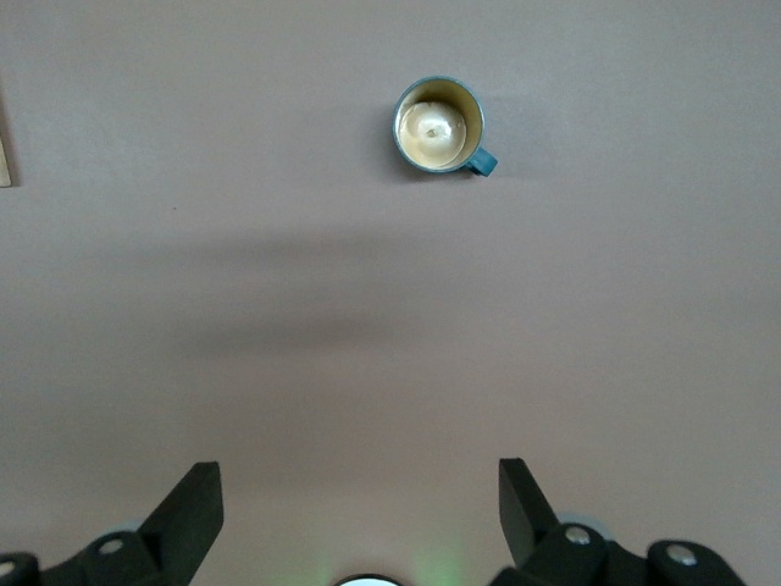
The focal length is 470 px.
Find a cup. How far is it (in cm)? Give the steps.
Position in the image: (437, 116)
Edge pixels: (443, 172), (449, 77)
Apparent size = sqrt((449 - 443)^2 + (172 - 77)^2) = 95 px
Real size: about 9.3 cm
Depth = focal length * real size / apparent size = 470 * 9.3 / 95 = 46.0 cm
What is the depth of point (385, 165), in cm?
51.8
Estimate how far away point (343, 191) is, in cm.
52.7
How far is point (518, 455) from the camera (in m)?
0.604
